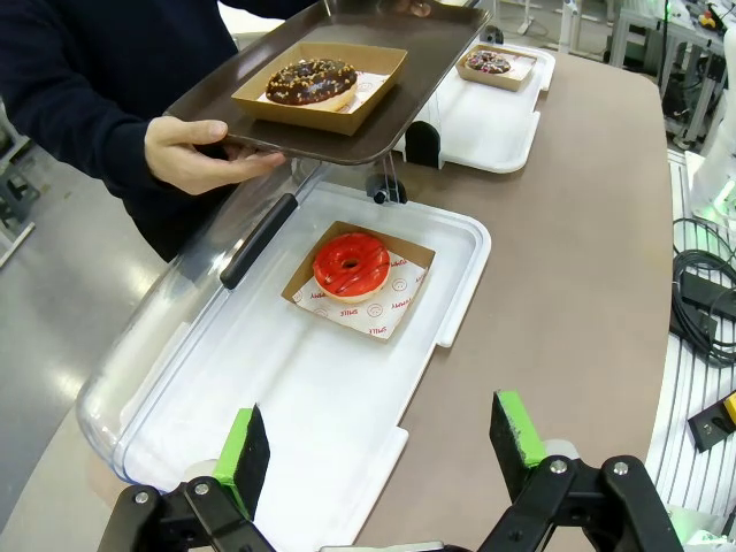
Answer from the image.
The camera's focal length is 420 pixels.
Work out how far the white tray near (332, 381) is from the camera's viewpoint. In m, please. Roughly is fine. 0.44
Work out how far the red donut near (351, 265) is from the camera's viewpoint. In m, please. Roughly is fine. 0.49
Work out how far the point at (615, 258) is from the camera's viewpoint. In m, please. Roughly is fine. 0.49
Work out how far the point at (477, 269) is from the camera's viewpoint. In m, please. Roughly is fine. 0.47
